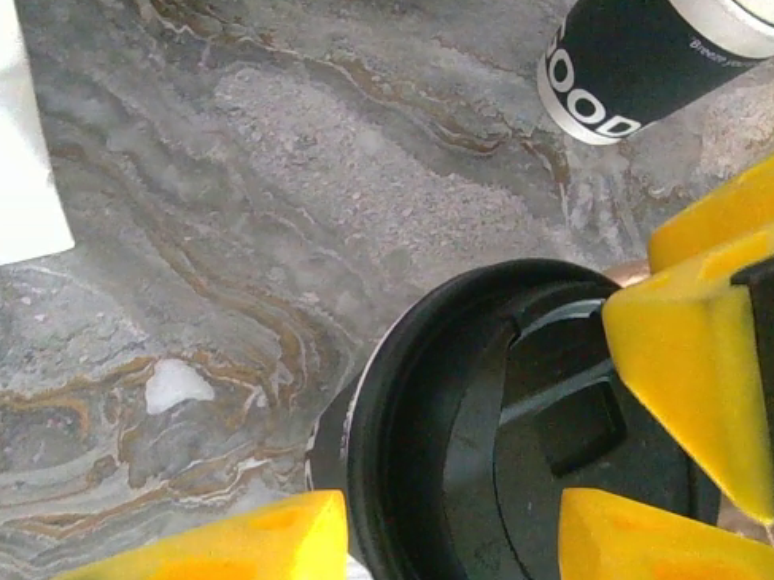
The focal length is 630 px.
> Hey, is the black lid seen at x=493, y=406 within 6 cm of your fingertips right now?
yep
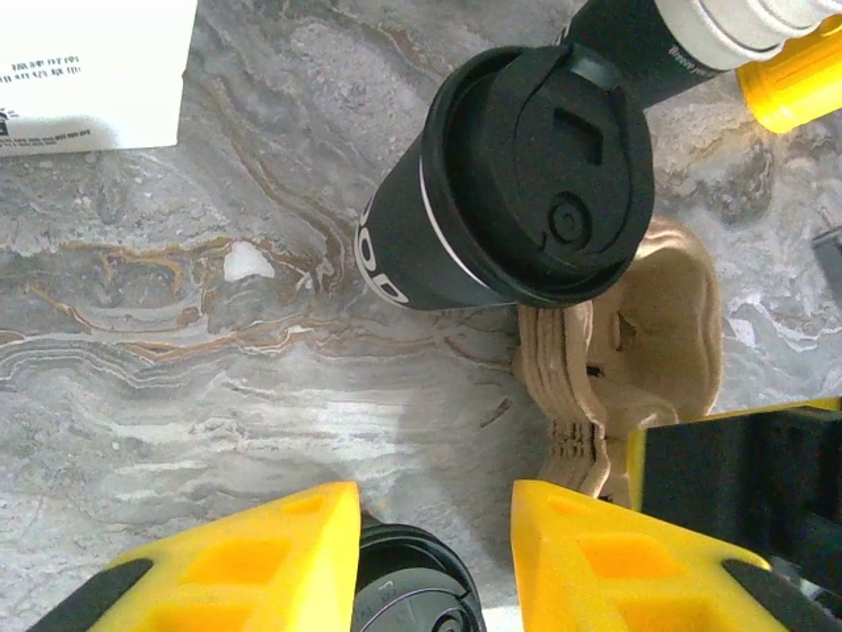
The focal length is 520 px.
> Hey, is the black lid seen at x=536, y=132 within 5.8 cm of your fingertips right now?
nope
